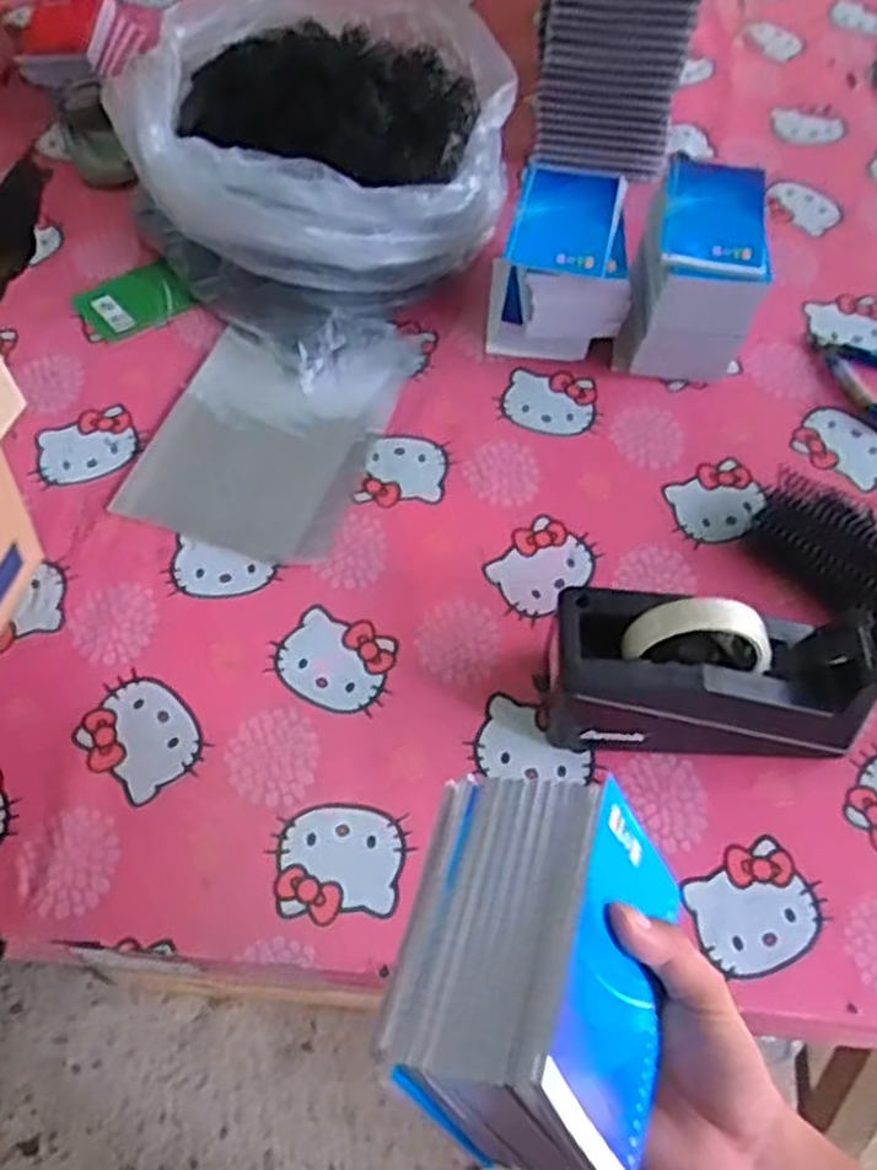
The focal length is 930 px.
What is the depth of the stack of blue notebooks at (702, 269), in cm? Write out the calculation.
Edges: (731, 166), (674, 382)
True span ≈ 18.9 cm
Span in pixels = √((731 − 674)² + (382 − 166)²) = 223 px
Distance = focal length × true span ÷ span in pixels = 930 × 18.9 ÷ 223 = 78.8 cm
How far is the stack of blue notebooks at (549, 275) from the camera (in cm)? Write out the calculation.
Edges: (555, 169), (555, 361)
True span ≈ 16.4 cm
Span in pixels = 361 − 169 = 192 px
Distance = focal length × true span ÷ span in pixels = 930 × 16.4 ÷ 192 = 79.4 cm
